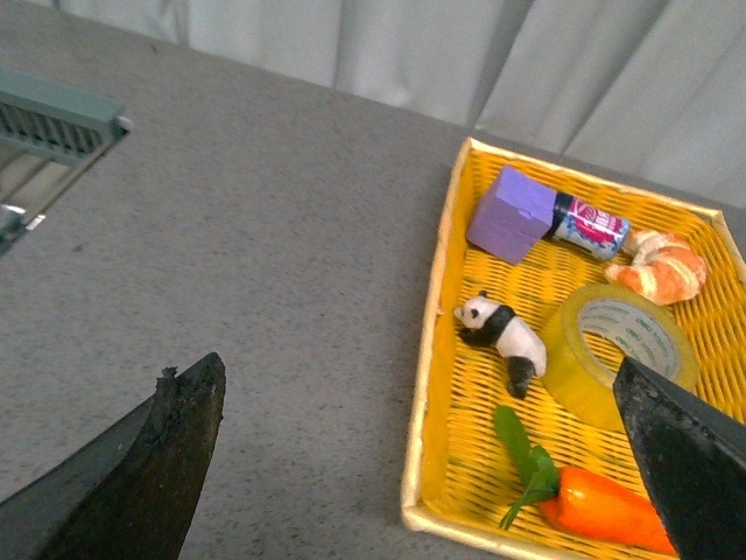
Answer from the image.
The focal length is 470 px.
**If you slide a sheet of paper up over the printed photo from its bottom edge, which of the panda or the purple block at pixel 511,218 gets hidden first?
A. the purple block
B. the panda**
B

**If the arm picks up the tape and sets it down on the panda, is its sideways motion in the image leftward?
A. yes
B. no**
A

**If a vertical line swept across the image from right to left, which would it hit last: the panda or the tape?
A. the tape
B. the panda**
B

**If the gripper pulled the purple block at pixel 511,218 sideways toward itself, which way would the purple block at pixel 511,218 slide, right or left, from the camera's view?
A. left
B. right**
A

